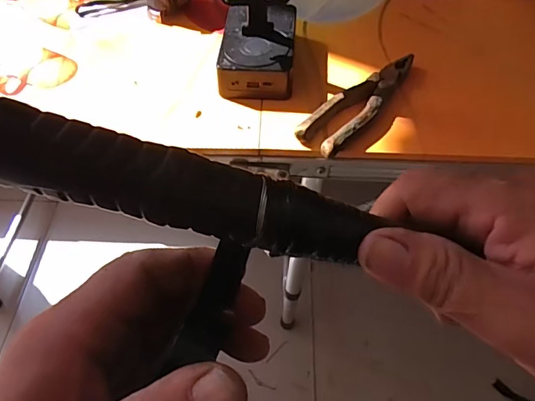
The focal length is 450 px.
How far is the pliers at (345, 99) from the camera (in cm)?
43.9
